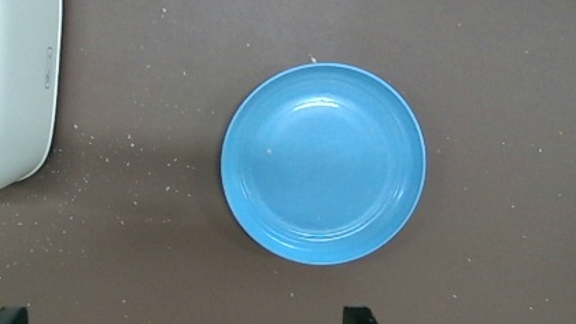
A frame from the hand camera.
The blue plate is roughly 197mm across.
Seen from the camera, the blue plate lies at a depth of 532mm.
